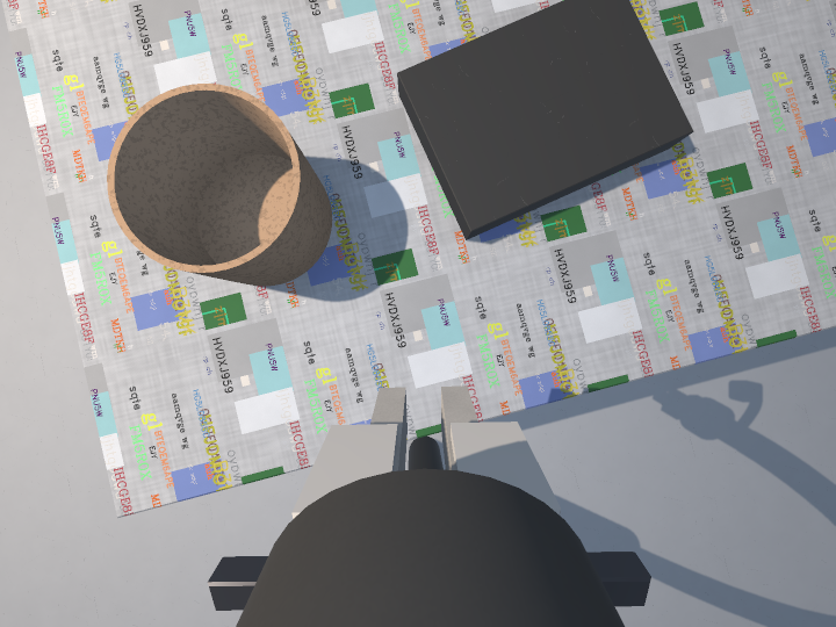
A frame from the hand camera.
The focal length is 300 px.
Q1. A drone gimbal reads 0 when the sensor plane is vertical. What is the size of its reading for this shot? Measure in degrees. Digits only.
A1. 88

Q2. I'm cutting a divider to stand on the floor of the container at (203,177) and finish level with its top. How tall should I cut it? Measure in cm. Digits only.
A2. 7.3

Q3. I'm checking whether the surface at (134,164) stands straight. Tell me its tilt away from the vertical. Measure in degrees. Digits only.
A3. 0

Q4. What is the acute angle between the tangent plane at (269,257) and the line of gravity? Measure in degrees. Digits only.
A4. 0

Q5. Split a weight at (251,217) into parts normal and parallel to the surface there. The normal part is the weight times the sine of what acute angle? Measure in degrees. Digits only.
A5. 90

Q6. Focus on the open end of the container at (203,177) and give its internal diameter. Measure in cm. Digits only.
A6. 11.5

